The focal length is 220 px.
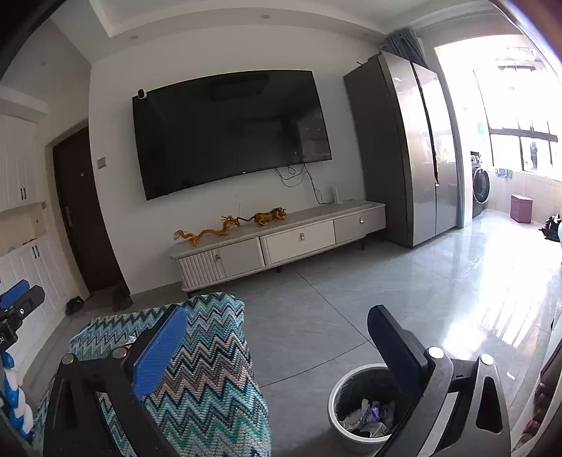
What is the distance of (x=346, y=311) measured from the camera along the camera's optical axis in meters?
1.14

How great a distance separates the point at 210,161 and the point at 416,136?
1664mm

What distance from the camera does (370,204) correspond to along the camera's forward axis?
1.82m

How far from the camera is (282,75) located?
4.657 ft

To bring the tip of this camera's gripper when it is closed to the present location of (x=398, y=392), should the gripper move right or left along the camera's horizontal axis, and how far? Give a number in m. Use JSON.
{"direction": "right", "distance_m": 0.350}

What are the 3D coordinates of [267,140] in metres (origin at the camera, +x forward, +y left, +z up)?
(1.567, 0.073, 0.819)

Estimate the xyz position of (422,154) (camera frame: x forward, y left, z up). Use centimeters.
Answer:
(139.1, -121.6, 75.2)

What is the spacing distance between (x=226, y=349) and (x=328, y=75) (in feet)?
7.52

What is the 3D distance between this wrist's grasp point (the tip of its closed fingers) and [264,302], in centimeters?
129.9

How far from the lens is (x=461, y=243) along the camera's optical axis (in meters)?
1.52

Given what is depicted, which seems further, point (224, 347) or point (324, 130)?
point (324, 130)

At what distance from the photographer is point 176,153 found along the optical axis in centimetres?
137.1

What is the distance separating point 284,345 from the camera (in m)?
0.99

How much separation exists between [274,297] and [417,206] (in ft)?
4.47

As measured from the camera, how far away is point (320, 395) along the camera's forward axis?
67.5 centimetres

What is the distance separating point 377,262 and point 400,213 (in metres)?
0.49

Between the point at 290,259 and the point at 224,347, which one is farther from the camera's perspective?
the point at 290,259

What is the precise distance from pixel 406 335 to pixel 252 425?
30.8 cm

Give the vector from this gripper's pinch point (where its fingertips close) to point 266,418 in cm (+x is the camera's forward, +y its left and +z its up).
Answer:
(14.9, 2.0, -25.6)

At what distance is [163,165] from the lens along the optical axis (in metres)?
1.36

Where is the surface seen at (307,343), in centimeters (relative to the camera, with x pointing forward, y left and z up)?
(97.3, -15.0, -47.9)

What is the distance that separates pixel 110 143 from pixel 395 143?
2.33 metres

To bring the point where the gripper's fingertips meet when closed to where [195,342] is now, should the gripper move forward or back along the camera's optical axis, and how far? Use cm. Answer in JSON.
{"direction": "forward", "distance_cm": 31.5}

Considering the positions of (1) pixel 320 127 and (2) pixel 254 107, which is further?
(1) pixel 320 127

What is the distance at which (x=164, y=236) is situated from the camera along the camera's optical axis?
155.0 centimetres
